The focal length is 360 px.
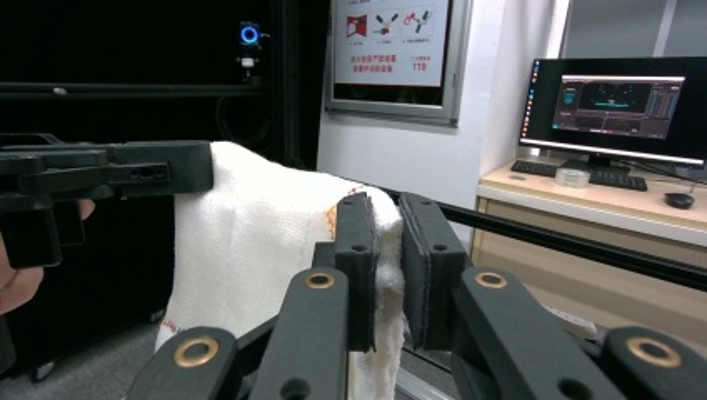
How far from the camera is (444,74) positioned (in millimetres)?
1270

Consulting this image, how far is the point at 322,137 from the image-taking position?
1.725m

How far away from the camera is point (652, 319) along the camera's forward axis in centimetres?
109.0

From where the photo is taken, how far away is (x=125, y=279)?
1474mm

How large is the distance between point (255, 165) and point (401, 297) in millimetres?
114

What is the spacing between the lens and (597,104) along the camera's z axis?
1362mm

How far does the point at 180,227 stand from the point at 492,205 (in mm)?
1257

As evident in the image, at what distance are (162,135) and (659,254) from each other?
5.261 feet

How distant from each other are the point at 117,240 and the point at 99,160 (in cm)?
150.3

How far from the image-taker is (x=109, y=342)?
153.0 centimetres

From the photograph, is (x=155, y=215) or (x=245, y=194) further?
(x=155, y=215)

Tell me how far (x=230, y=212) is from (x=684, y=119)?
1.590 m

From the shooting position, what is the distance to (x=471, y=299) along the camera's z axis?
65 mm

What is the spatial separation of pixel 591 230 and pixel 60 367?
77.21 inches

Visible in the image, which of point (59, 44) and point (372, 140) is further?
point (372, 140)

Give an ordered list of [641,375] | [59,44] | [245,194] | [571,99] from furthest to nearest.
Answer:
[571,99] → [59,44] → [245,194] → [641,375]

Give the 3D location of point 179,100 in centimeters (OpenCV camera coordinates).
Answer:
(-61.7, -35.2, 128.2)

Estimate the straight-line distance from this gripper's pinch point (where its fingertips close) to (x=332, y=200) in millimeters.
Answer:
41

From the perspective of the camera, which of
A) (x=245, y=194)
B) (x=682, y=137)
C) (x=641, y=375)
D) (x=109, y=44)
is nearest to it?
(x=641, y=375)

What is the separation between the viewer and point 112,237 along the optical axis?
1392 millimetres

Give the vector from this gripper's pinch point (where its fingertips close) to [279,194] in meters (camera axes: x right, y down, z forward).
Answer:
(-0.043, -0.009, 0.055)

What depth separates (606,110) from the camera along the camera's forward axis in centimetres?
134.9

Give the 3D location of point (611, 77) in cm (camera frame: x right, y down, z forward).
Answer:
(94.8, -44.9, 131.8)

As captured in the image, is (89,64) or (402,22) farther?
(402,22)

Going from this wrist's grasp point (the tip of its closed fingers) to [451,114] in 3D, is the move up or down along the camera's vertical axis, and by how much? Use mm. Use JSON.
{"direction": "up", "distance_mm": 311}

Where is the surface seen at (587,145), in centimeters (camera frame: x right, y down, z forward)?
(92.4, -21.2, 141.5)

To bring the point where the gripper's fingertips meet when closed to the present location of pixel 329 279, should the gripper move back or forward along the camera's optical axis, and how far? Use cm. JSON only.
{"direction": "back", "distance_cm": 4.2}
